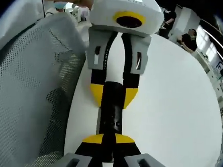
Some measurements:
**Question:** Which one's further back, the remote control at [111, 114] or the point at [163, 57]?
**Answer:** the point at [163, 57]

**Question:** Report the depth value at the point at [162, 48].
**Answer:** about 395 millimeters

**Question:** What is the Euclidean distance between the point at [163, 57] and the remote control at [111, 114]?
**Answer:** about 347 millimeters

**Question:** I want to know how far the point at [161, 89] is from the camera.
**Answer:** about 207 millimeters

**Question:** How distant is the point at [166, 78] from the point at [89, 129]?
**Answer:** about 265 millimeters

